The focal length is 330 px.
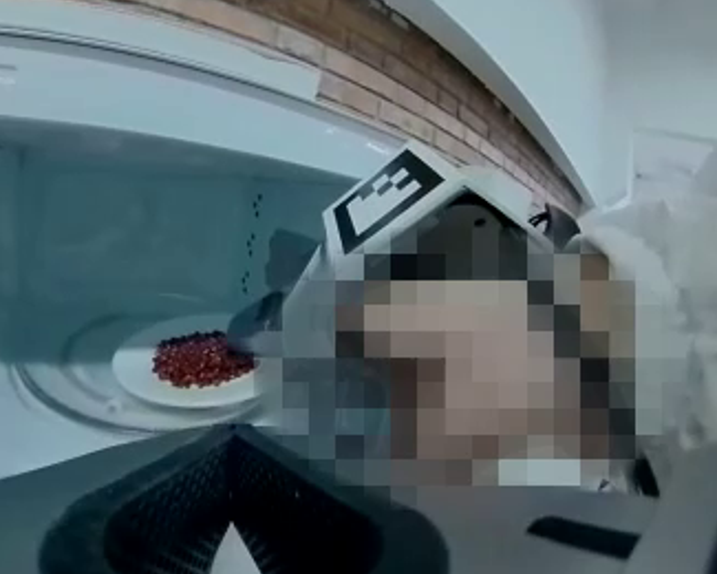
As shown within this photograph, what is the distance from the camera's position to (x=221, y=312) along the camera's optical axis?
414mm

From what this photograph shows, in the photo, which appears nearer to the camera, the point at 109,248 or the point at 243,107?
the point at 243,107

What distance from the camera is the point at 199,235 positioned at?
0.389m

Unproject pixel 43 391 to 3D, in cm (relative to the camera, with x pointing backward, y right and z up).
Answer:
(-15.5, -20.7, -8.1)

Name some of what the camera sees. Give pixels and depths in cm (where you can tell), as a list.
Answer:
- glass turntable (54, 385)
- white plate (146, 380): 22.5 cm

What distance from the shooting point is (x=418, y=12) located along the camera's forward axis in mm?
663

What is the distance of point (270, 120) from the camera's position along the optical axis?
14.7 cm

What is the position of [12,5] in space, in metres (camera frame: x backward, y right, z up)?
(-0.051, -0.113, 0.106)

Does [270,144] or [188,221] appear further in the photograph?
[188,221]

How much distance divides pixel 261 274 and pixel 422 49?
31.99 inches

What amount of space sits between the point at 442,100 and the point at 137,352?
1.025 m

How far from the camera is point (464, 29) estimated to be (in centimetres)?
71.5

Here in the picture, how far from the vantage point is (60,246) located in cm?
26.9

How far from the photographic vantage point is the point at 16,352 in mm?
172

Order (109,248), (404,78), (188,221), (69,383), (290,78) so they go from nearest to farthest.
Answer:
1. (290,78)
2. (69,383)
3. (109,248)
4. (188,221)
5. (404,78)

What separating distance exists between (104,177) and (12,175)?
106 millimetres

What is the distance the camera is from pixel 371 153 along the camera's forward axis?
20.4 cm

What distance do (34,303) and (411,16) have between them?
934 mm
